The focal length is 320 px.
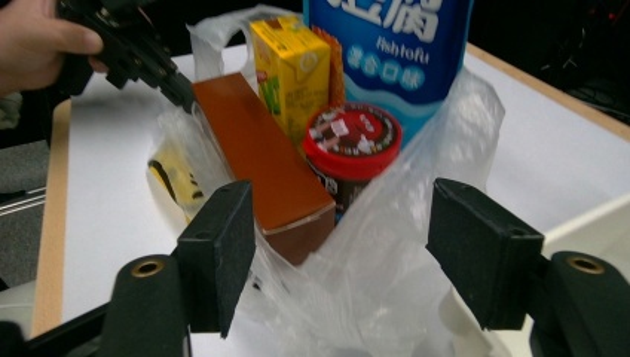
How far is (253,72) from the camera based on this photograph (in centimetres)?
32.5

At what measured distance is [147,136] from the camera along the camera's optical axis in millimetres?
329

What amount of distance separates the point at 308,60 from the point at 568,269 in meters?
0.206

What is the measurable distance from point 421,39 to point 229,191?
162 mm

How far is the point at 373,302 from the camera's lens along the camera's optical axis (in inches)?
7.81

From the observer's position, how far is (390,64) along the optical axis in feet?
0.707

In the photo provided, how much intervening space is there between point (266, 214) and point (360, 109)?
0.331ft

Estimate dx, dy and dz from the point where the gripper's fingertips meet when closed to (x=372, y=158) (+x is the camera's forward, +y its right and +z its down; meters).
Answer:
(0.085, 0.026, -0.019)

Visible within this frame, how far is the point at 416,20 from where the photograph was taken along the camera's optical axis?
189 mm

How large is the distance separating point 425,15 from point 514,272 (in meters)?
0.165

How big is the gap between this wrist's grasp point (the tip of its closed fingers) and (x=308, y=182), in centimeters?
9.8

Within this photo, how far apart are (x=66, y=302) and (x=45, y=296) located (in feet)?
0.075

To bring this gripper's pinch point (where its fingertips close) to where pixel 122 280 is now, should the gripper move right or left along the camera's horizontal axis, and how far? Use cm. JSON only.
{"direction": "left", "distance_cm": 4.5}

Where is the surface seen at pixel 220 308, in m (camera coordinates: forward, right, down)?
(0.069, -0.020, 0.028)

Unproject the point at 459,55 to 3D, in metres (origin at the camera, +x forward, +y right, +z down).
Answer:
(0.192, 0.087, -0.073)

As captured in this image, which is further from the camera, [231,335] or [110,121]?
[110,121]

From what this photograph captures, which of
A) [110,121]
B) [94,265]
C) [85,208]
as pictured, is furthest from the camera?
[110,121]

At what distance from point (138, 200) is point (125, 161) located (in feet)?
0.182

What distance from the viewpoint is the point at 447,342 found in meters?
0.196

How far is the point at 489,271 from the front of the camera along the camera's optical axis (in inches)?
2.81

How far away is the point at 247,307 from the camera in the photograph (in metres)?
0.203

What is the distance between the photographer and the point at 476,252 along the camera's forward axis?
7.6 centimetres

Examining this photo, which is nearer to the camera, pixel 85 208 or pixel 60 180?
pixel 85 208

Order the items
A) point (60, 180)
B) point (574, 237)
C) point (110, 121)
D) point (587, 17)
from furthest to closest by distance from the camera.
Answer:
point (587, 17), point (110, 121), point (60, 180), point (574, 237)

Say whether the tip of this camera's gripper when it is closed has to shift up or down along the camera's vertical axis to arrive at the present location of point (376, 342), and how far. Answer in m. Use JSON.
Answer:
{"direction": "down", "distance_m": 0.091}

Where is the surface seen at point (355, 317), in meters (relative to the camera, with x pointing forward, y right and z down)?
(0.193, 0.025, 0.083)

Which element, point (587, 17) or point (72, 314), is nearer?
point (72, 314)
